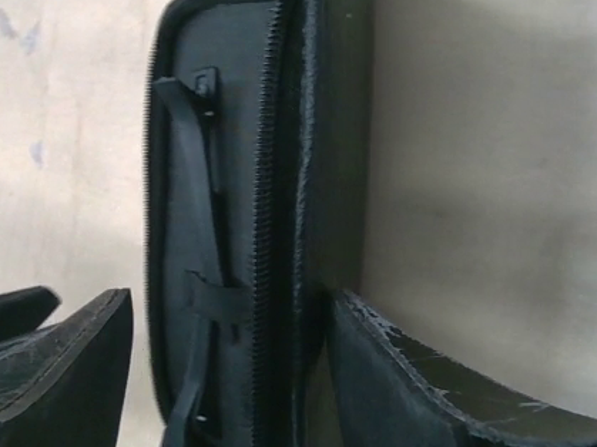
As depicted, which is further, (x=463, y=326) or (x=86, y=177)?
(x=86, y=177)

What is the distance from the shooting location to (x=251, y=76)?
237mm

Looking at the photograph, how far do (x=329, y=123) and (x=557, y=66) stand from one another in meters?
0.068

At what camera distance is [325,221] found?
155 millimetres

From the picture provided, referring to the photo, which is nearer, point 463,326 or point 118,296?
point 118,296

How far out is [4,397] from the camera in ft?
0.251

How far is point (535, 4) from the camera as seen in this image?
0.578ft

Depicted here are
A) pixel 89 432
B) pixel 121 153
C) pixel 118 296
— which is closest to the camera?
pixel 89 432

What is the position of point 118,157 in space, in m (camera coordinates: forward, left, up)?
(0.318, 0.095, 0.035)

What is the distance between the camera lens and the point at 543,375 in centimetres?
19.0

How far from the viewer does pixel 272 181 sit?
0.459 feet

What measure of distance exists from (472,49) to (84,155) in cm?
23.1

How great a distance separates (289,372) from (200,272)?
13.2 centimetres

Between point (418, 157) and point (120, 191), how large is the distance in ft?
0.577

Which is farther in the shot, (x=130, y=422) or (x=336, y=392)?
(x=130, y=422)

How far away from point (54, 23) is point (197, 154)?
0.165m

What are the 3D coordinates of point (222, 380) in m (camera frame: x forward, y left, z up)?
(0.271, 0.034, -0.069)

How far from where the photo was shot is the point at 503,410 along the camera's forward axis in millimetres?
79

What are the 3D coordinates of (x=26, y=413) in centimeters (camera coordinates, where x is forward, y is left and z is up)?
(7.2, 3.3, -2.3)

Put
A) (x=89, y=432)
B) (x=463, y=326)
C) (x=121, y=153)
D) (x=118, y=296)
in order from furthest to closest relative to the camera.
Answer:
(x=121, y=153) > (x=463, y=326) > (x=118, y=296) > (x=89, y=432)

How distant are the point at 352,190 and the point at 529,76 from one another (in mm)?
59

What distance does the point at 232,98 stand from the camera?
244 mm

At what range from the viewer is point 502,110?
0.611 ft
